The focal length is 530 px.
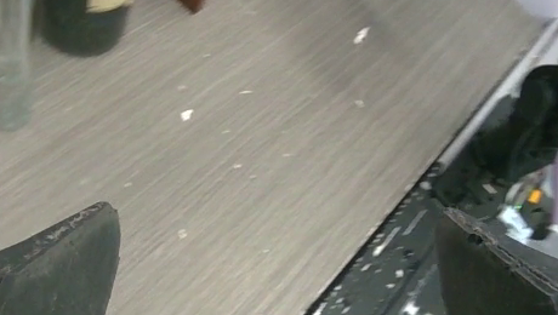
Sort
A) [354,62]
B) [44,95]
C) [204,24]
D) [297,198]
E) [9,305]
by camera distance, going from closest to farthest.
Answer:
[9,305]
[44,95]
[297,198]
[204,24]
[354,62]

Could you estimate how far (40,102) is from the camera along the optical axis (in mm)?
413

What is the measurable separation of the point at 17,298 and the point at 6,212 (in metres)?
0.32

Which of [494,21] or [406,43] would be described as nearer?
[406,43]

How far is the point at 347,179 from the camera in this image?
0.50 m

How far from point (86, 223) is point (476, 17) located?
0.66 meters

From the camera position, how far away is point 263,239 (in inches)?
17.45

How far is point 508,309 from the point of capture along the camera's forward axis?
9.7 cm

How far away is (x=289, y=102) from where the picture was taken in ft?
1.67

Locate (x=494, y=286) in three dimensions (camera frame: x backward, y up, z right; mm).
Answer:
(-104, -26, 43)

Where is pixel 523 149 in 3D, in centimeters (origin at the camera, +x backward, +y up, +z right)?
(-51.0, 0.8, 24.0)

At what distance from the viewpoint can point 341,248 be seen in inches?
18.46

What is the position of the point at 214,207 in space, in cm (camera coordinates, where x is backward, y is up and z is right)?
(-43.7, -4.2, -5.4)

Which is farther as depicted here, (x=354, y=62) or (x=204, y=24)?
(x=354, y=62)

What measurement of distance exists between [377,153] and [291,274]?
0.16 meters

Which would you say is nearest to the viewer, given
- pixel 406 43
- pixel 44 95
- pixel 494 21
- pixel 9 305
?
pixel 9 305

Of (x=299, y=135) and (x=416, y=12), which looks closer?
(x=299, y=135)

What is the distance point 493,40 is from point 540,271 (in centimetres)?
64.8

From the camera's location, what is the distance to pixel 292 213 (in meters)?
0.46

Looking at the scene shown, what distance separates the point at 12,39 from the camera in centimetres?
29.7

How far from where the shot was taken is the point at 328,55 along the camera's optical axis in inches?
21.70

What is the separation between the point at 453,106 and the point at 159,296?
1.275ft

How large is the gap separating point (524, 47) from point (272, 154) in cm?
42.4
